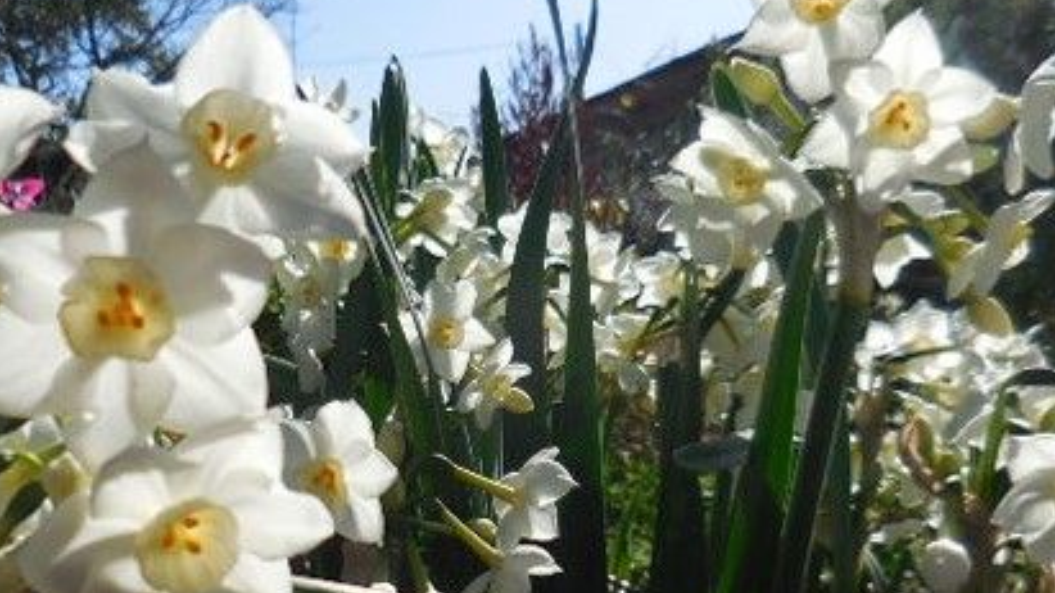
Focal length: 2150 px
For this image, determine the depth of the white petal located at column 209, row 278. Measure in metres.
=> The depth is 0.262 m.
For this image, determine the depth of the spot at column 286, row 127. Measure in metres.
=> The depth is 0.286 m.
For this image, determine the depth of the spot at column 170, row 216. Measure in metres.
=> The depth is 0.262 m.
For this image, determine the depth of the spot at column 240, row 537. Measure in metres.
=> The depth is 0.277 m.
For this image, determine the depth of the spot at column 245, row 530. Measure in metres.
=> The depth is 0.277 m.
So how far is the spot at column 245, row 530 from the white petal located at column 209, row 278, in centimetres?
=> ~3.5 cm
